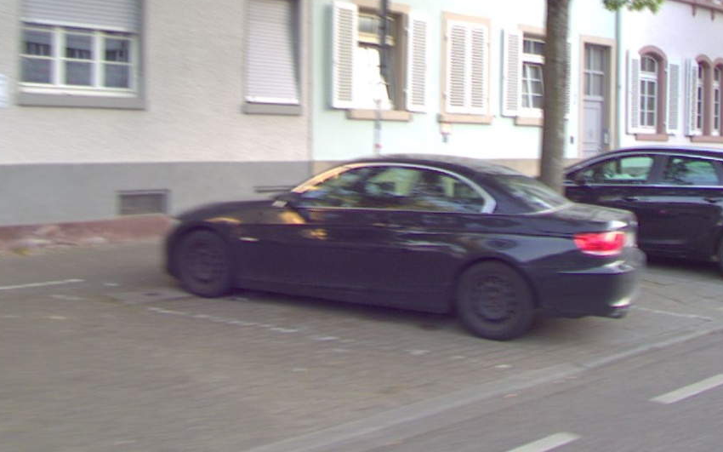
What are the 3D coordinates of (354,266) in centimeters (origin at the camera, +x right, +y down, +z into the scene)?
(-6, 32, 717)

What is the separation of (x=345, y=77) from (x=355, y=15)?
968 mm

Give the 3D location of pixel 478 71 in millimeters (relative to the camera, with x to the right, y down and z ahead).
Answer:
(2131, -2720, 15292)

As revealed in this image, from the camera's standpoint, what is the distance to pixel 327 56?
1290cm

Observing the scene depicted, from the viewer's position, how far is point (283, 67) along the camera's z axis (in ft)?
40.9

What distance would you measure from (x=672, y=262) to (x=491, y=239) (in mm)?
5073

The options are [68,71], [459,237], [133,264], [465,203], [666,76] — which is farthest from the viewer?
[666,76]

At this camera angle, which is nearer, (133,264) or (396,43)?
(133,264)

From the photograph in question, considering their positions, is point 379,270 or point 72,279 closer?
point 379,270

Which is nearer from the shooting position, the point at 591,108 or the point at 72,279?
the point at 72,279

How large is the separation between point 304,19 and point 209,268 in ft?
18.9

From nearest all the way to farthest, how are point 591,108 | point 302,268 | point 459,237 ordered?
1. point 459,237
2. point 302,268
3. point 591,108

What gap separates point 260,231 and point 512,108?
31.2 feet

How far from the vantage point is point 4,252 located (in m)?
9.64

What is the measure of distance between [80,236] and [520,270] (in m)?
6.03

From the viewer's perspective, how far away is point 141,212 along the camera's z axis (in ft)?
36.2

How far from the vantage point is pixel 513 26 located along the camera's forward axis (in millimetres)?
15796

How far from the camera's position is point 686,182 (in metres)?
10.2

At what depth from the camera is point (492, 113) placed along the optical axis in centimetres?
1563

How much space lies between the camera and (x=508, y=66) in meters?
15.8

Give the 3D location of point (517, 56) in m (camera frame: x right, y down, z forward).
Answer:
(2.98, -3.12, 15.98)

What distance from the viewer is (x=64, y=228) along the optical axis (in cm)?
1027

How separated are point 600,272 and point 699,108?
16.1 meters
